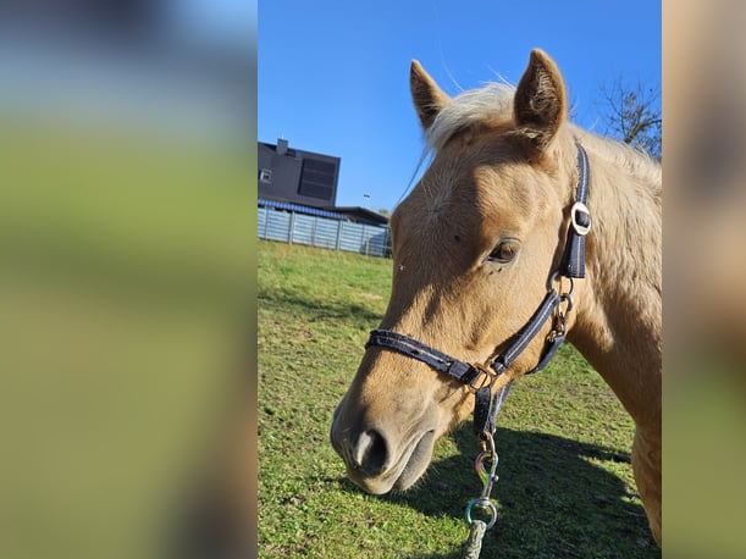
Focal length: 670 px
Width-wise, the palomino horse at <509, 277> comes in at 39.8 centimeters.
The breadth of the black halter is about 25.2 centimeters.
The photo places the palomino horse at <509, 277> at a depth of 90.7 centimeters.
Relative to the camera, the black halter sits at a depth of 93.8 centimeters.
